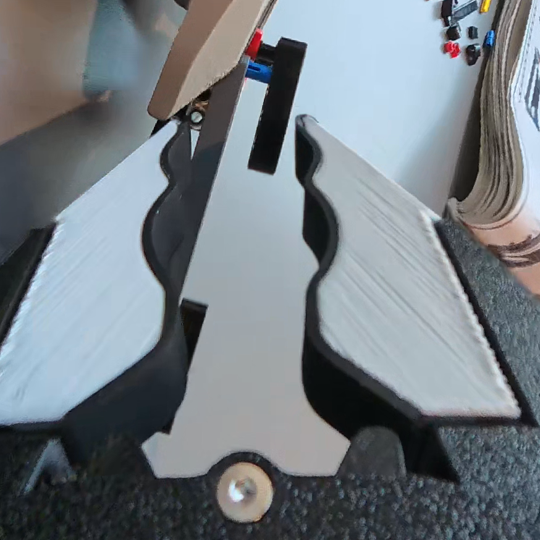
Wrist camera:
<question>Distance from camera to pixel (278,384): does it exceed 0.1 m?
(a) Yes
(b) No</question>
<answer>a</answer>
